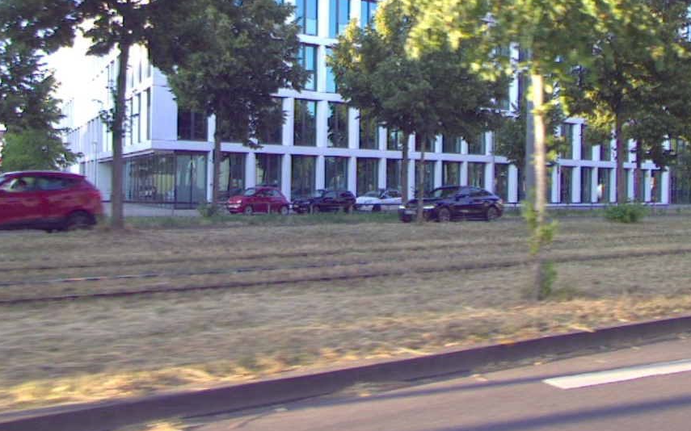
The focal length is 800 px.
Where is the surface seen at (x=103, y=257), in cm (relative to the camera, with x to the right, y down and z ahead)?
(-394, 66, 1260)

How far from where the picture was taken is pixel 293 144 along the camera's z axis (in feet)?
163

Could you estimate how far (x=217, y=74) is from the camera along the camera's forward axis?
96.5ft

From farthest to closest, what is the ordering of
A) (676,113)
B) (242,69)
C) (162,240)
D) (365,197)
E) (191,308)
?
(676,113) > (365,197) > (242,69) > (162,240) > (191,308)

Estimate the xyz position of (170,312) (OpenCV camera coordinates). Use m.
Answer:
(-1.65, 0.88, 7.38)

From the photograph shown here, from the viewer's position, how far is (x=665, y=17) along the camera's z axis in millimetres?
27931

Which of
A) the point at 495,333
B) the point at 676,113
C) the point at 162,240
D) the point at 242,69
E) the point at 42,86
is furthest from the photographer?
the point at 676,113

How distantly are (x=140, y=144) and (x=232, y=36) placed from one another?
19.8 meters

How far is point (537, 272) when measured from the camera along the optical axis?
29.9ft

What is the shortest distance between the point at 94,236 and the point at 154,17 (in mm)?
4886

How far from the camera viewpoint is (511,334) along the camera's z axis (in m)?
6.79

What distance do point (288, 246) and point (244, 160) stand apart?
32.8m

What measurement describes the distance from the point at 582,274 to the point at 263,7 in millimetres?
22698

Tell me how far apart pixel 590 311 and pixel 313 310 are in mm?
2730

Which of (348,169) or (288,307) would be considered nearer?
(288,307)

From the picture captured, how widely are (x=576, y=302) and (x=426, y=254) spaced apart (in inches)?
233

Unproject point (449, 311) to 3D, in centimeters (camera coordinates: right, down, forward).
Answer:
(93, 84, 753)

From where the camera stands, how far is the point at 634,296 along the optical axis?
8740mm

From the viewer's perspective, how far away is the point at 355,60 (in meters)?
37.5

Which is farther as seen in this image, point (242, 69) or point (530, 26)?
point (242, 69)

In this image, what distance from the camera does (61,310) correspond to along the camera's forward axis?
304 inches

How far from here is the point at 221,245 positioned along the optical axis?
15.1 metres

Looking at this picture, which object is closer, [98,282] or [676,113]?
[98,282]
